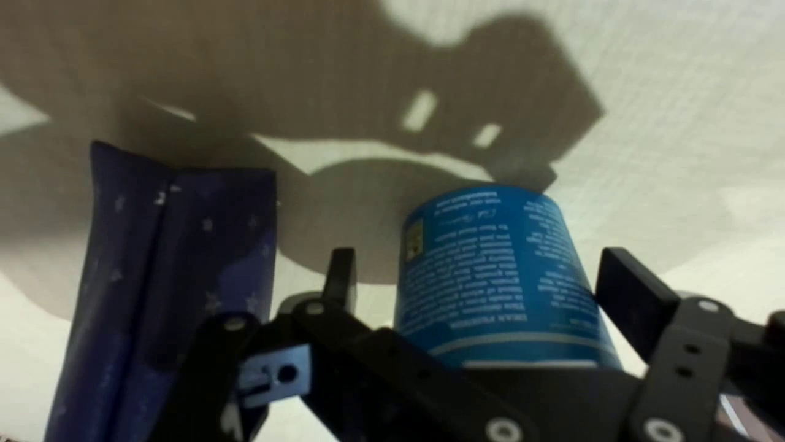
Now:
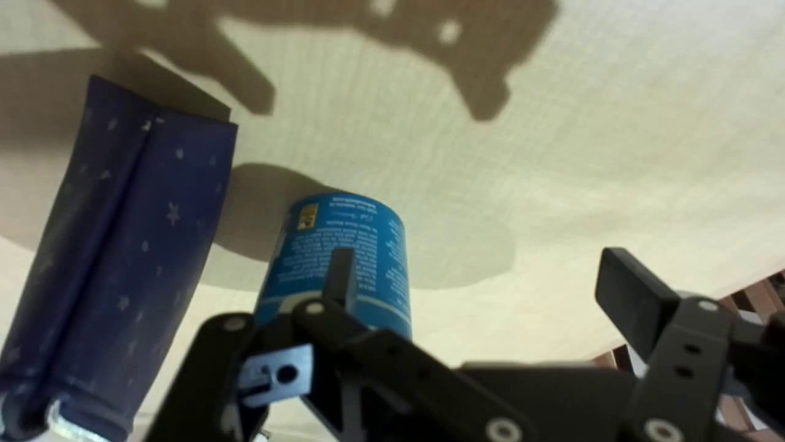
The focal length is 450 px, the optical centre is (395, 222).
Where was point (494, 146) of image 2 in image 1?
[610, 138]
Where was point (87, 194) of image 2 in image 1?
[98, 302]
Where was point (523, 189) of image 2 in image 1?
[650, 186]
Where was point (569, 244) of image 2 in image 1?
[711, 242]
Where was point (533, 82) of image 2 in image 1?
[671, 41]
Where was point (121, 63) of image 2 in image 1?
[127, 120]
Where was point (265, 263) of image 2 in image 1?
hidden
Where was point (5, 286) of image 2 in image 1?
hidden
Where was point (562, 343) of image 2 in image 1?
hidden
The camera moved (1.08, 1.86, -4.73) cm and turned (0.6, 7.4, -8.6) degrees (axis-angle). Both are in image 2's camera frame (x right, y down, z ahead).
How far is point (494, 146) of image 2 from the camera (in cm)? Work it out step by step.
In image 1: (610, 138)
Lens distortion: small
With the camera's turn undone = (610, 138) rotated by (-0.6, -7.4, 8.6) degrees = (551, 174)
Parallax in x = 551 - 494 = 57 px
Pixels from centre = 551 - 395 = 156 px
Depth = (focal length · move right - pixels from centre · move ahead) / parallax = (450 · 1.08 - 156 · (-4.73)) / 57 = (486 - (-737.88)) / 57 = 1223.88 / 57 = 21.5 cm
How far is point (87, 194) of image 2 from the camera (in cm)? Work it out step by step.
In image 1: (98, 302)
Lens distortion: small
With the camera's turn undone = (98, 302) rotated by (-0.6, -7.4, 8.6) degrees = (-5, 261)
Parallax in x = -5 - 87 = -92 px
Pixels from centre = -5 - 395 = -400 px
Depth = (focal length · move right - pixels from centre · move ahead) / parallax = (450 · 1.08 - (-400) · (-4.73)) / (-92) = (486 - 1892) / (-92) = -1406 / (-92) = 15.3 cm
